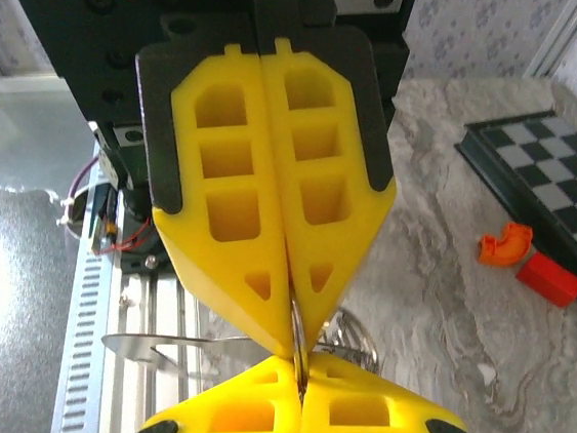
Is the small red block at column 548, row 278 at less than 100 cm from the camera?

Yes.

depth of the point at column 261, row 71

Close to 8.8 cm.

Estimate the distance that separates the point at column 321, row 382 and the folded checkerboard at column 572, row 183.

About 60.9 cm apart.

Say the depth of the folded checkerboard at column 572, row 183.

That's 54.0 cm.

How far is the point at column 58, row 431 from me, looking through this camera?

Somewhere near 34.9 cm.

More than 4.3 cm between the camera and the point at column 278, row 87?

Yes.

